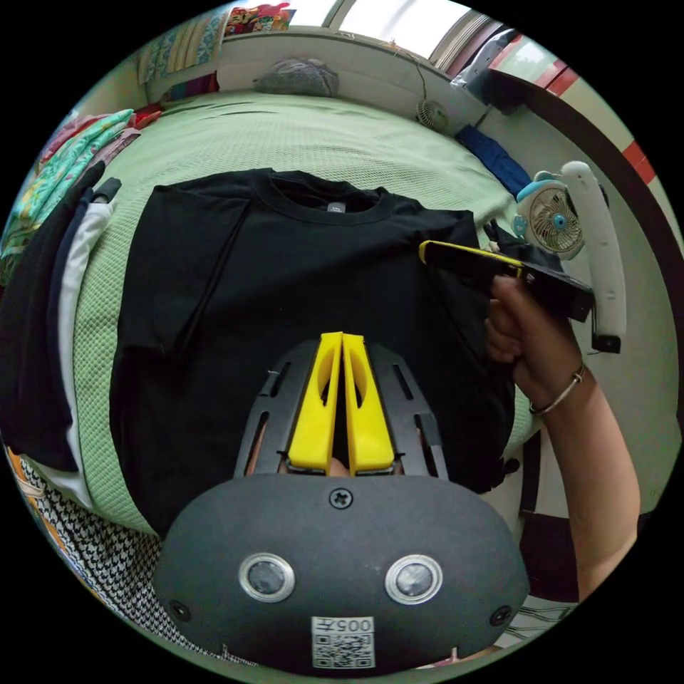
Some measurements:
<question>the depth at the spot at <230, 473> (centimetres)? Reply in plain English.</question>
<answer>The range from the camera to the spot at <230, 473> is 15.1 cm.</answer>
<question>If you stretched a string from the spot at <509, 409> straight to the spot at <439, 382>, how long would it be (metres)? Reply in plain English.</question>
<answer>The Euclidean distance from the spot at <509, 409> to the spot at <439, 382> measures 0.158 m.</answer>
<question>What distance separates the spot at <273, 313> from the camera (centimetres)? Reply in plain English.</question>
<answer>From the viewpoint of this photo, the spot at <273, 313> is 18.8 cm away.</answer>
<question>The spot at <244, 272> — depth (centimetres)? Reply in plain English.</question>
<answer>The z-distance from the camera to the spot at <244, 272> is 18.7 cm.</answer>
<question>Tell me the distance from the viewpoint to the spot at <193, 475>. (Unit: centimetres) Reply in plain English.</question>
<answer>The camera sees the spot at <193, 475> at a depth of 13.9 cm.</answer>
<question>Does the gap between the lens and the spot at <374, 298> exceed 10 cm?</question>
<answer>yes</answer>
